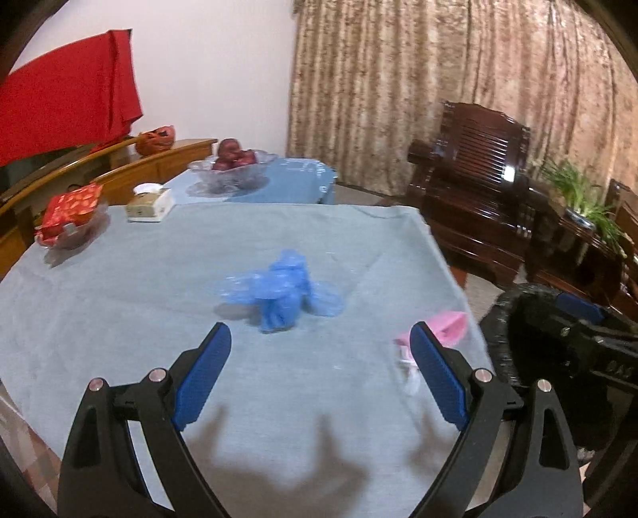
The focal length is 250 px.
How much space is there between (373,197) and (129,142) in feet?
6.416

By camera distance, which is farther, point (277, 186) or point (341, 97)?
point (341, 97)

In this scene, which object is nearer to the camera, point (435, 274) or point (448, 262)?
point (435, 274)

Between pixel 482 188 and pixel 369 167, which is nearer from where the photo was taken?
pixel 482 188

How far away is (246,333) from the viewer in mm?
269

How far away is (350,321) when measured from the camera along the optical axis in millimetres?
293

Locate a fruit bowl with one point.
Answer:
[233,165]

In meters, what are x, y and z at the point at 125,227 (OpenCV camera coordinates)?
(-0.496, -0.085, 0.473)

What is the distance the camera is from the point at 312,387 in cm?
22.0

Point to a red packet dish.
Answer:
(72, 219)

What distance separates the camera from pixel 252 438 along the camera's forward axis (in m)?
0.170

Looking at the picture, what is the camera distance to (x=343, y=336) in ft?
0.902

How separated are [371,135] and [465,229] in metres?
1.339

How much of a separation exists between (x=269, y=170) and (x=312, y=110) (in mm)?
1764

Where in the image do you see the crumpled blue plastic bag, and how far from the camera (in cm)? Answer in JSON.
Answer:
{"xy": [281, 289], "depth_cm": 26.1}

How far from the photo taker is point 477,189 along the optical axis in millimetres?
1453

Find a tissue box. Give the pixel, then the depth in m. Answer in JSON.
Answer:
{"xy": [150, 205], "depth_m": 0.471}

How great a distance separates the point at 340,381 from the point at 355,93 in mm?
2343

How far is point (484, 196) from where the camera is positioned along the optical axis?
1.404m

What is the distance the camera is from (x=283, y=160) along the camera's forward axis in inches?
39.24

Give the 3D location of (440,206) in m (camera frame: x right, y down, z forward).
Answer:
(0.648, -0.298, 1.191)

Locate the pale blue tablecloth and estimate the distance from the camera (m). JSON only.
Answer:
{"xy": [120, 303], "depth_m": 0.280}
